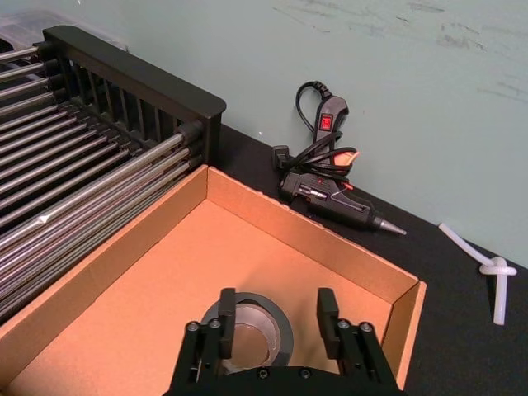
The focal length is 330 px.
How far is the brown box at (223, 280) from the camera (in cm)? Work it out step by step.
Physical size ≈ 24.0 cm
Edge pixels: (58, 280), (418, 280)
Size in pixels = 418 - 58 = 360 px
Depth = focal length · physical size / size in pixels = 330 · 24.0 / 360 = 22.0 cm
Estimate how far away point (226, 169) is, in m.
0.351
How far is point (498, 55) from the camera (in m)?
0.229
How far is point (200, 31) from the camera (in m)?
0.349
